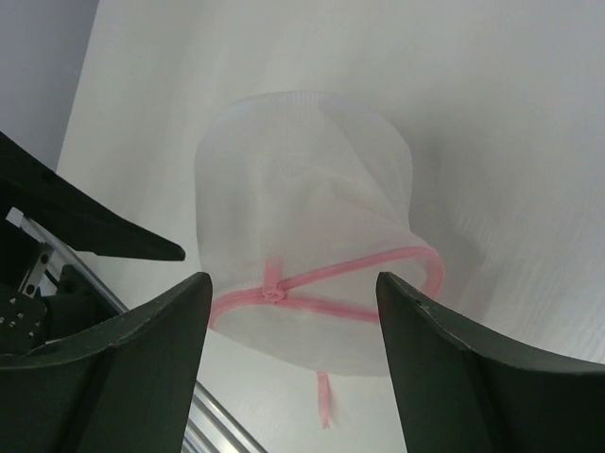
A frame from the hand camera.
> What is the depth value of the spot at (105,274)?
The depth is 53.9 centimeters.
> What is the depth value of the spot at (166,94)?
The depth is 47.6 centimeters.
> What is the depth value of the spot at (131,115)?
The depth is 51.9 centimeters.
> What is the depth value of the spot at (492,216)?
The depth is 26.2 centimeters.
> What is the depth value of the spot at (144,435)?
The depth is 8.6 centimeters.
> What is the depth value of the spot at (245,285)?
The depth is 20.0 centimeters.
